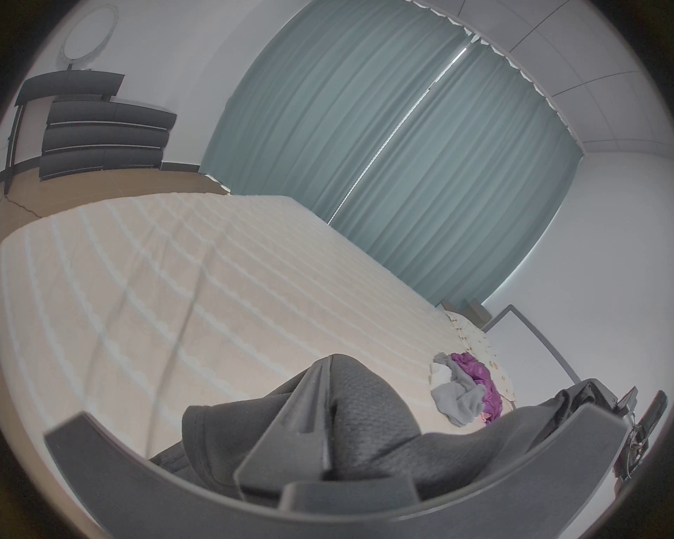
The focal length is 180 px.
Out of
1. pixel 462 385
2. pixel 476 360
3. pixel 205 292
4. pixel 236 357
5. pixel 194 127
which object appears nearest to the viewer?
pixel 236 357

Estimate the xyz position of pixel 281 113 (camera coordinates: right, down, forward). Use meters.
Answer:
(-0.492, -1.386, 1.265)

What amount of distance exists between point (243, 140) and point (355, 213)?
1.31m

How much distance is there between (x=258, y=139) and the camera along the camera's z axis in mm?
1387

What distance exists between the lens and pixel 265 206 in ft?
2.70

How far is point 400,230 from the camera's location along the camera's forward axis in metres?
1.46

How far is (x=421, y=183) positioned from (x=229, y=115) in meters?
1.98

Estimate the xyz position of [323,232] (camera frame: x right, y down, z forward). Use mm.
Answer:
(-76, -218, 1042)

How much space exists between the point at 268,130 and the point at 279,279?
162.6 centimetres

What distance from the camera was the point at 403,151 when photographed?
1222 mm

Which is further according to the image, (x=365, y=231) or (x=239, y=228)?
(x=365, y=231)

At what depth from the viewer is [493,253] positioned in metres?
1.36

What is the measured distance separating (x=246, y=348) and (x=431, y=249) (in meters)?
1.56

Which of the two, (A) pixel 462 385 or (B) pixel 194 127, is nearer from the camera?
(A) pixel 462 385

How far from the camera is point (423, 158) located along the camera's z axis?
121.2cm

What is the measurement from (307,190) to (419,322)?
1.32m

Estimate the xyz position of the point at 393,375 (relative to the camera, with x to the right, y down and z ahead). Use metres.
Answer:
(0.152, 0.281, 0.429)

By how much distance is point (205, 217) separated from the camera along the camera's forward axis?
0.46 metres

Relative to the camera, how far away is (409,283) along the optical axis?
1.61 metres

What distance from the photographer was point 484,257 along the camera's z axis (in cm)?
138.6

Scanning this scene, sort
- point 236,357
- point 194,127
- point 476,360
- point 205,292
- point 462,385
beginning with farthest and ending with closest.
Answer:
point 194,127
point 476,360
point 462,385
point 205,292
point 236,357

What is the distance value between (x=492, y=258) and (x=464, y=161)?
0.90 m

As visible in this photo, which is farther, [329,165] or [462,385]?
[329,165]
